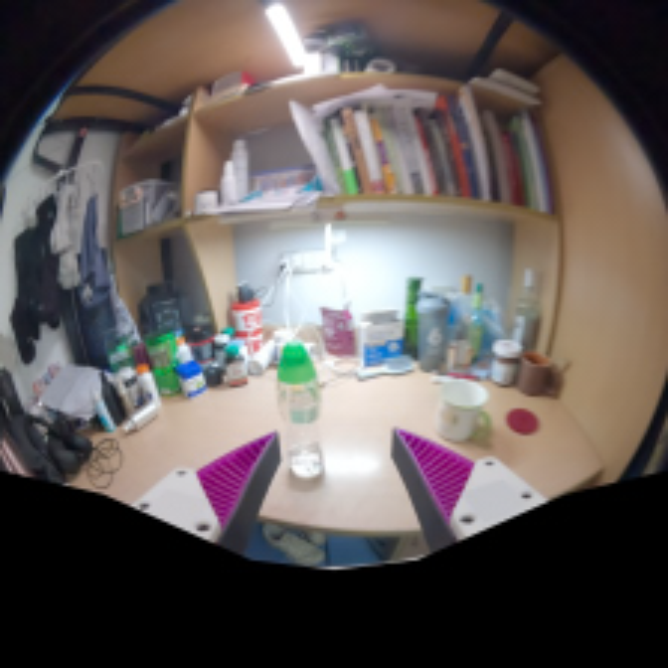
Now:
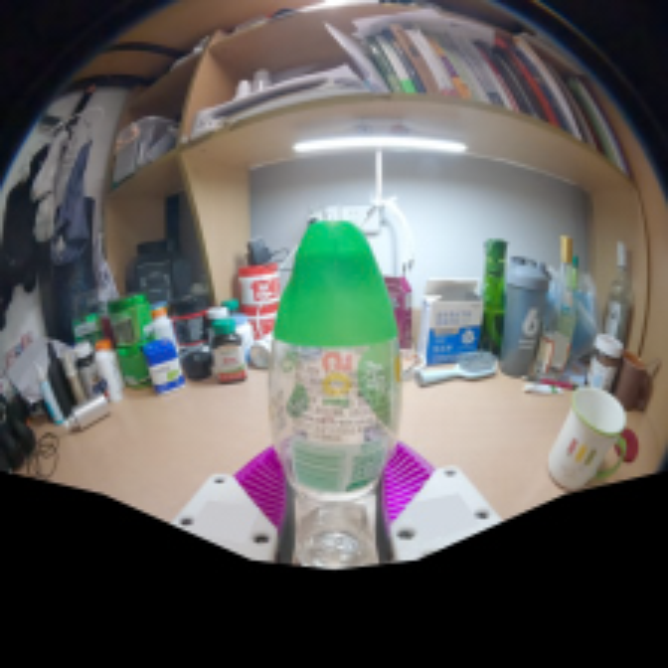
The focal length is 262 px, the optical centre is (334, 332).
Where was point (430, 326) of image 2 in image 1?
[365, 342]
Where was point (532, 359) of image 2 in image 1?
[441, 360]
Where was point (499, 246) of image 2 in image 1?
[416, 282]
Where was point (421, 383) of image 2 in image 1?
[359, 378]
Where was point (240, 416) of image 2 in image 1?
[250, 405]
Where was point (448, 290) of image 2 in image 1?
[377, 317]
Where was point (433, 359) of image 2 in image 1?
[369, 362]
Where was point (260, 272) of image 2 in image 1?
[248, 308]
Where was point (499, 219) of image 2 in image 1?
[427, 252]
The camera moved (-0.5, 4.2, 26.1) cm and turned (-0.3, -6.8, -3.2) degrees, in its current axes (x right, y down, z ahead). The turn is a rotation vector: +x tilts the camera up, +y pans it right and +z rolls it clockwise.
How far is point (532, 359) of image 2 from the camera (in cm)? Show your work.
Same point in image 1: (441, 360)
Lens distortion: too large to triangulate
Depth by eye ≈ 38.9 cm
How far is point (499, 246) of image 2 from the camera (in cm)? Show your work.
Same point in image 1: (416, 282)
Lens distortion: too large to triangulate
Depth by eye ≈ 42.2 cm
